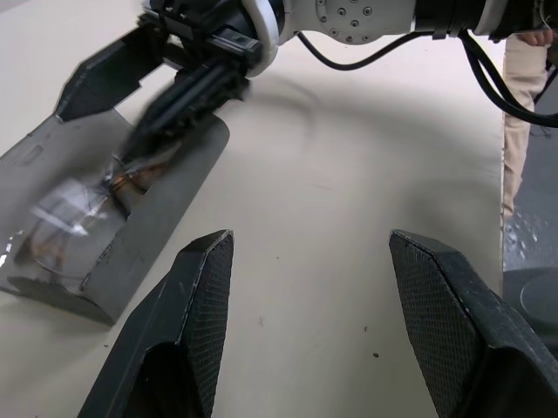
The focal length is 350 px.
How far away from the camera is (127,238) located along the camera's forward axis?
176 mm

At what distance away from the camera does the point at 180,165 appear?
0.691 ft

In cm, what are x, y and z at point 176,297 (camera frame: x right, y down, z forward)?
(-2.0, 1.7, 6.7)

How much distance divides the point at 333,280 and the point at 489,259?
99 mm

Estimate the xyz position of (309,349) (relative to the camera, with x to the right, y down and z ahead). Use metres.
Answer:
(0.016, 0.069, 0.172)

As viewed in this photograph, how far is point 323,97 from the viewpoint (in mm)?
311

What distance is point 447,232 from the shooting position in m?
0.221

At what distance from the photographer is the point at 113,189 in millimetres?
203

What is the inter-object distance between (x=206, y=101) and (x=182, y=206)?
7.5cm

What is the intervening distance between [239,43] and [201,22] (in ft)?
0.069

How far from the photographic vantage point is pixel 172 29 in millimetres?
184

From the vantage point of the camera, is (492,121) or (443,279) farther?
(492,121)

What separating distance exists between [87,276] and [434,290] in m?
0.146

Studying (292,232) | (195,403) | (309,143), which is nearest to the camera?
(195,403)

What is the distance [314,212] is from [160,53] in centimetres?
13.7

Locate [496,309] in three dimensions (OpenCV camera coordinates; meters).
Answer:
(0.041, 0.018, 0.063)

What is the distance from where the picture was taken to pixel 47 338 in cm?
17.4

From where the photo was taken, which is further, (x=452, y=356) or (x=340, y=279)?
(x=340, y=279)

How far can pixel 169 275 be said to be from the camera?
0.238ft

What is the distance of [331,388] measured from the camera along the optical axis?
160mm

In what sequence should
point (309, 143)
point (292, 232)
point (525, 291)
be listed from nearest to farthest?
point (292, 232) < point (309, 143) < point (525, 291)

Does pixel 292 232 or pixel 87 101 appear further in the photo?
pixel 292 232

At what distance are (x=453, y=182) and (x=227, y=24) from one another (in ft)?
0.612
